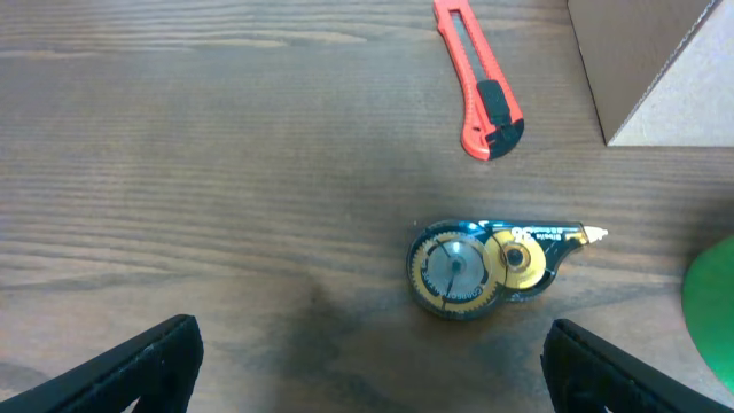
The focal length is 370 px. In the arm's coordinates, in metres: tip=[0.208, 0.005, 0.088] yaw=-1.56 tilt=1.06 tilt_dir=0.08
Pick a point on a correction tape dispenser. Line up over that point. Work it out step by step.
Correction tape dispenser: at (482, 266)
Going straight down, the gripper lands at: (393, 392)
Offset right in the picture ≈ 0.046 m
Offset up in the picture ≈ 0.052 m
Picture right, in the arm's axes = (cos(yaw), sin(yaw)) = (cos(-1.56), sin(-1.56)) = (0.011, -1.000)
Picture up, in the arm's axes = (-sin(yaw), cos(yaw)) = (1.000, 0.011)
Move = offset right × picture right + offset up × picture up = 0.046 × (0.011, -1.000) + 0.052 × (1.000, 0.011) = (0.053, -0.045) m
Target = tip + move = (0.208, 0.005) + (0.053, -0.045) = (0.261, -0.040) m
Distance to move = √(0.053² + (-0.045)²) = 0.070 m
Lined up already (within 0.02 m)? 0.070 ≥ 0.02, so no
